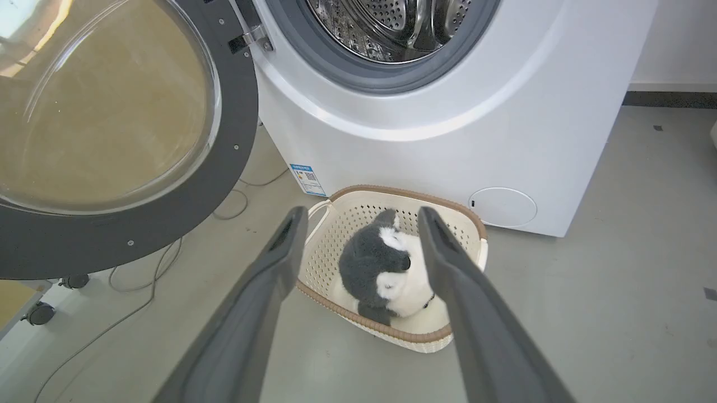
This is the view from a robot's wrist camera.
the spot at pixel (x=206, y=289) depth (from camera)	0.68 meters
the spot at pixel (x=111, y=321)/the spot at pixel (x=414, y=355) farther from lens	The spot at pixel (x=111, y=321)
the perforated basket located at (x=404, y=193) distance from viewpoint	0.52 meters
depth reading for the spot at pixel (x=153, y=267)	0.80 meters
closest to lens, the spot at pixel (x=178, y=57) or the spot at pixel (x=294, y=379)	The spot at pixel (x=178, y=57)
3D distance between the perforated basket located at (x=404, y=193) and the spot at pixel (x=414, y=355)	0.28 meters
